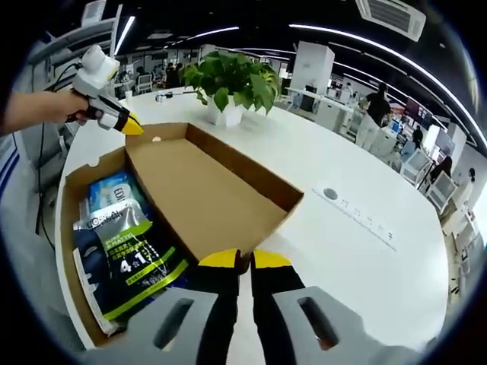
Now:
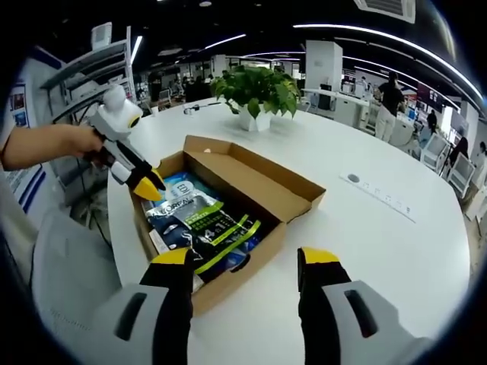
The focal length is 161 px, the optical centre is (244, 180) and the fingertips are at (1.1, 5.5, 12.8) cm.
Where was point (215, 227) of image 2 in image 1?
[134, 259]
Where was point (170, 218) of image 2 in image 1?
[92, 236]
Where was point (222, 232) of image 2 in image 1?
[140, 267]
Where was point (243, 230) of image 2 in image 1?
[165, 269]
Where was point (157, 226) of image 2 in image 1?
[79, 245]
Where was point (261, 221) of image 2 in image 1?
[188, 262]
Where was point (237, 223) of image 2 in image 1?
[159, 257]
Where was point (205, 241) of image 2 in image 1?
[120, 277]
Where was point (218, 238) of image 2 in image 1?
[135, 276]
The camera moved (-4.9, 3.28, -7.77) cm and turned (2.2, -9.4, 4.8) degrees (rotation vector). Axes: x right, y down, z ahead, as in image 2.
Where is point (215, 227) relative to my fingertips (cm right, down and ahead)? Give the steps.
Match in image 1: (134, 259)
Lens distortion: too large to triangulate
Estimated depth ≈ 22.0 cm
Right of the camera ≈ -4.1 cm
Down from the camera ≈ 6.8 cm
From the fingertips = (right, down, depth) - fingertips = (-4.1, 6.8, 22.0) - (1.1, 5.5, 12.8) = (-5.2, 1.3, 9.2) cm
Would closing now pinch that exact spot? no
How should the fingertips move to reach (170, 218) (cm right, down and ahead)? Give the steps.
Match in image 1: (92, 236)
Lens distortion: too large to triangulate
Estimated depth ≈ 23.0 cm
Right of the camera ≈ -11.8 cm
Down from the camera ≈ 6.1 cm
From the fingertips = (right, down, depth) - fingertips = (-11.8, 6.1, 23.0) - (1.1, 5.5, 12.8) = (-12.9, 0.6, 10.2) cm
Would closing now pinch that exact spot? no
